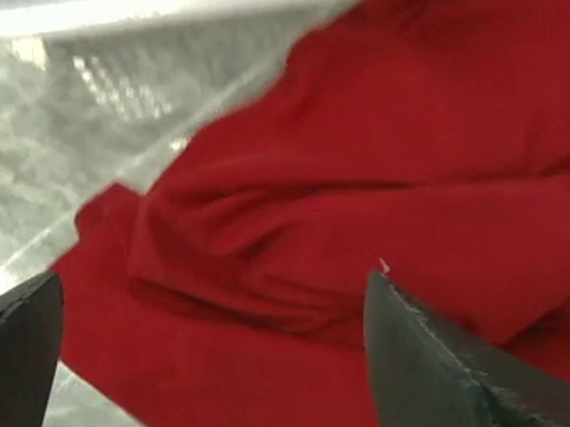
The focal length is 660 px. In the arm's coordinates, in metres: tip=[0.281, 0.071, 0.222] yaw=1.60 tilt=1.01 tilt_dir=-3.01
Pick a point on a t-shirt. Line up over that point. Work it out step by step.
T-shirt: at (406, 229)
Where the gripper would land: (278, 292)
Offset right in the picture: about 0.055 m
Offset up in the picture: about 0.026 m
Picture right, in the arm's axes = (cos(yaw), sin(yaw)) = (cos(1.60), sin(1.60)) = (-0.029, 1.000)
Picture up, in the arm's axes = (-sin(yaw), cos(yaw)) = (-1.000, -0.029)
Move = offset right * picture right + offset up * picture up = 0.055 * (-0.029, 1.000) + 0.026 * (-1.000, -0.029) = (-0.028, 0.054) m
Target = tip + move = (0.281, 0.071) + (-0.028, 0.054) = (0.253, 0.125) m
Distance to move = sqrt((-0.028)^2 + 0.054^2) = 0.061 m
Lined up already (within 0.02 m)? 0.061 >= 0.02, so no
